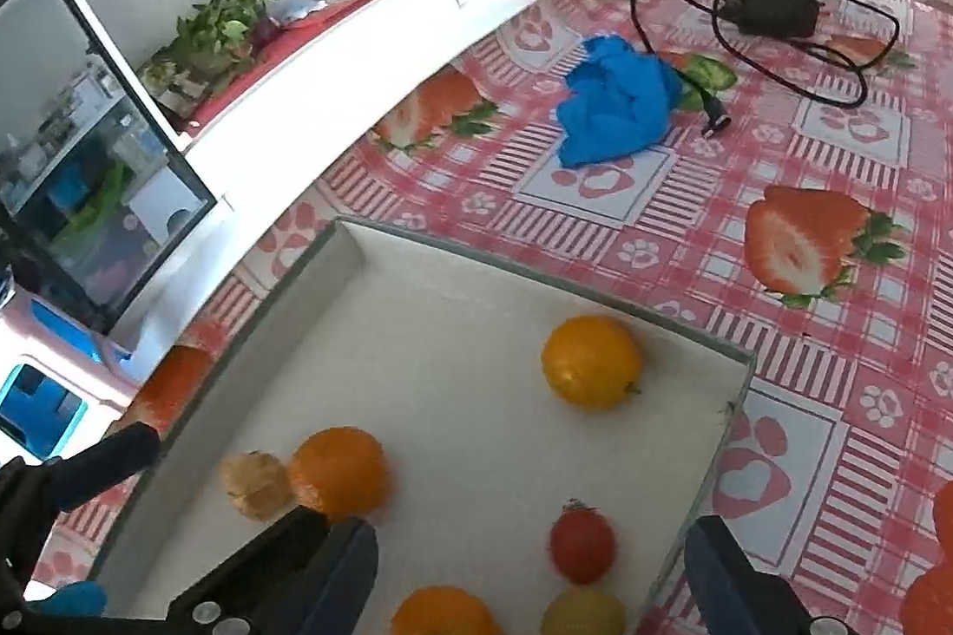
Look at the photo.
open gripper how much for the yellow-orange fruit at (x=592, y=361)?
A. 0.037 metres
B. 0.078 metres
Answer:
A
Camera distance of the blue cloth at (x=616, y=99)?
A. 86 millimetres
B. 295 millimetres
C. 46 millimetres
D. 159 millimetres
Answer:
B
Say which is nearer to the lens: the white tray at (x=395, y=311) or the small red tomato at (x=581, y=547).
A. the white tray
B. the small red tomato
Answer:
B
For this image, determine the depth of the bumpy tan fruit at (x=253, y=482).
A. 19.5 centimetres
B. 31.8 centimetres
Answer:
A
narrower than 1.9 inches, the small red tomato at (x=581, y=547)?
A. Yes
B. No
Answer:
A
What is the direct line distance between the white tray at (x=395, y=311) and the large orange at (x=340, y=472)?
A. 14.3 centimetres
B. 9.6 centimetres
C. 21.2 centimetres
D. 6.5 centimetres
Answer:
B
